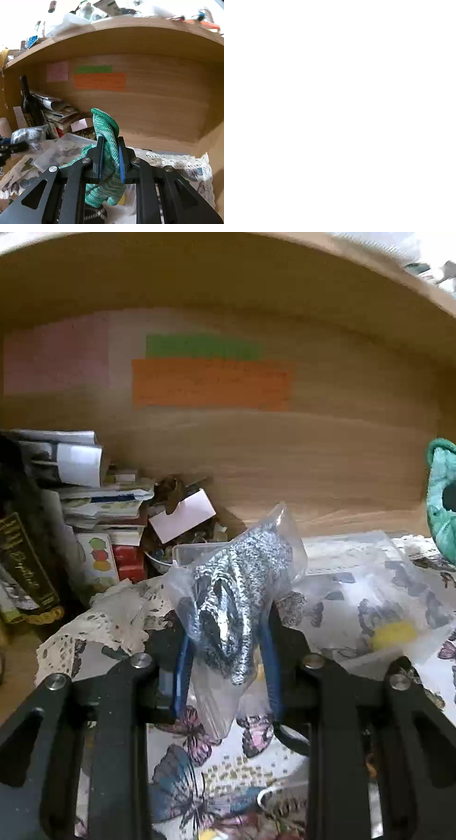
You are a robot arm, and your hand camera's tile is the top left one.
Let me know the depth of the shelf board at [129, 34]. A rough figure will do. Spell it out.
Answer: Five inches
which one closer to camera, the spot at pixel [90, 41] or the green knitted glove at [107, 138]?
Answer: The green knitted glove at [107, 138]
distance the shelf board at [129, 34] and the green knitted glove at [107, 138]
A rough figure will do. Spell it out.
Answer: Six inches
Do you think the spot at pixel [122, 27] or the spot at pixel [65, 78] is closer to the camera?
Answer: The spot at pixel [122, 27]
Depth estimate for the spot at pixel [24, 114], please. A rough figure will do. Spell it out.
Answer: Eleven inches
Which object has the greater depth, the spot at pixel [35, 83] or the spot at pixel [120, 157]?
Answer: The spot at pixel [35, 83]
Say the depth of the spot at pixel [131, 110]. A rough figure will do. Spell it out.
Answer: Fourteen inches
